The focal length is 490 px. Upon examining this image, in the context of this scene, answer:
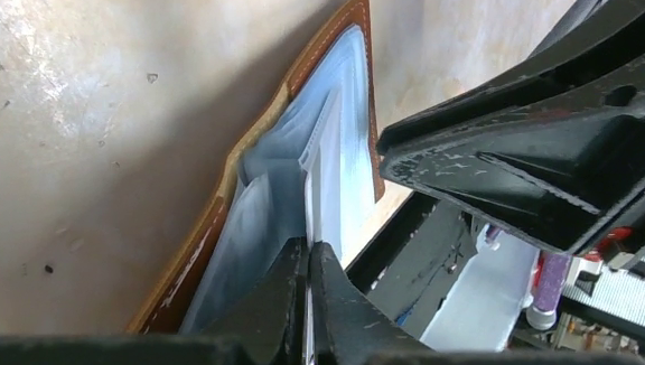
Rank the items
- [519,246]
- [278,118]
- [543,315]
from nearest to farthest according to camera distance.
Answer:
[278,118], [519,246], [543,315]

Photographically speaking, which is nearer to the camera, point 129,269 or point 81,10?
point 81,10

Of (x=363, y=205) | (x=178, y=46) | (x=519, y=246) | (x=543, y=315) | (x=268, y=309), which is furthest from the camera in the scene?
(x=543, y=315)

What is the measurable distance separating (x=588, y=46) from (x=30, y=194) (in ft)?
0.58

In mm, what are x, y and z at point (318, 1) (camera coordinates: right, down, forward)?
(-1, -59, 160)

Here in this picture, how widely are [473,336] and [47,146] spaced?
56.5cm

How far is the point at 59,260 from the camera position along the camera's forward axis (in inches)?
4.32

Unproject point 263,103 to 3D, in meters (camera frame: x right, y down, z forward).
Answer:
(-0.019, -0.025, 0.153)

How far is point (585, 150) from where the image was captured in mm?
172

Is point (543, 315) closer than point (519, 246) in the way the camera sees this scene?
No

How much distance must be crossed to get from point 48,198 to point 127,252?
0.092ft

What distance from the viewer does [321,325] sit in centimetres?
8.4

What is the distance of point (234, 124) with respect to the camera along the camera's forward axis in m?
0.14

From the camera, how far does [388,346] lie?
7.6 cm

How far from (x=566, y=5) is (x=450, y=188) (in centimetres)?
37.2

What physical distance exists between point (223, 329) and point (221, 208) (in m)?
0.06

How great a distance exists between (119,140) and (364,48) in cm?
10.0

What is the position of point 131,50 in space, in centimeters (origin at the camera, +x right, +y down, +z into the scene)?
(-4.4, -3.0, 10.9)

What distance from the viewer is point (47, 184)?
0.10 m

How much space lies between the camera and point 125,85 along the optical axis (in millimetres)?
111

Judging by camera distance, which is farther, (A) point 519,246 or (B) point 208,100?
(A) point 519,246

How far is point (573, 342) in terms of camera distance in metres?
5.53

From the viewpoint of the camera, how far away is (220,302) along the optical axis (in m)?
0.14
